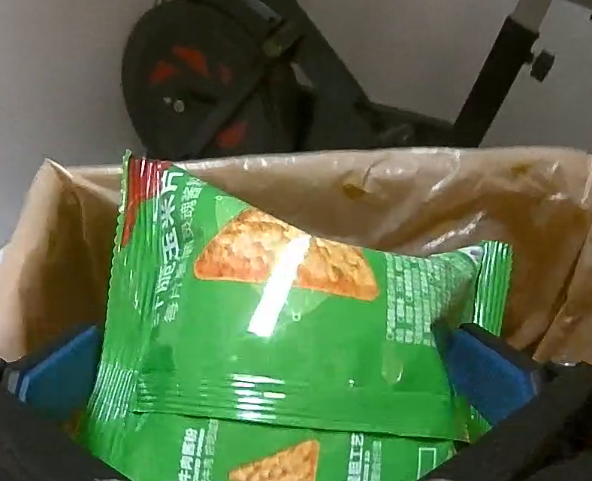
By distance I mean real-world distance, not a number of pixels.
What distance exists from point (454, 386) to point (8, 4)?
44.12 inches

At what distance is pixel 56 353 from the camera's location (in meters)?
0.117

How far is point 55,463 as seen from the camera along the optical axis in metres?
0.070

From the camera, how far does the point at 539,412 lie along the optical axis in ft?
0.280

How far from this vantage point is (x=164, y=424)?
0.403 ft

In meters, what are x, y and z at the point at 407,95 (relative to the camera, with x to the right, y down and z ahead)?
(0.272, -0.348, 1.296)

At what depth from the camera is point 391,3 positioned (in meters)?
1.193

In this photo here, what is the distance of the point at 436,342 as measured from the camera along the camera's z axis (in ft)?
0.477

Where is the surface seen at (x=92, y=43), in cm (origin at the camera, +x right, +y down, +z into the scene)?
(-47.3, -45.2, 117.2)

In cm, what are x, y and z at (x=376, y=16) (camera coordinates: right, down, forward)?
(19.3, -52.2, 122.4)

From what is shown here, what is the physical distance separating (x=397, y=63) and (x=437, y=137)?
45.6 centimetres

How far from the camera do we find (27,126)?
1.104 metres

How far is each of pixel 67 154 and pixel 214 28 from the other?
0.472 metres

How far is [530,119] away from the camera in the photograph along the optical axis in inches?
44.36

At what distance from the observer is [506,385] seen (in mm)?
114
